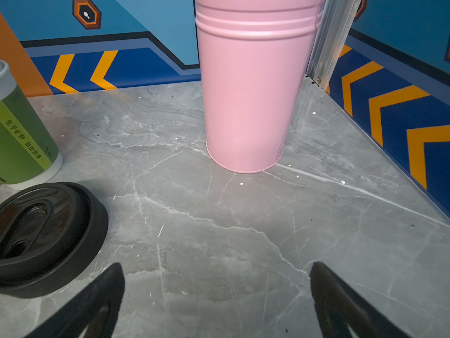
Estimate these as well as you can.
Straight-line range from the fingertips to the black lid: 14.8 cm.
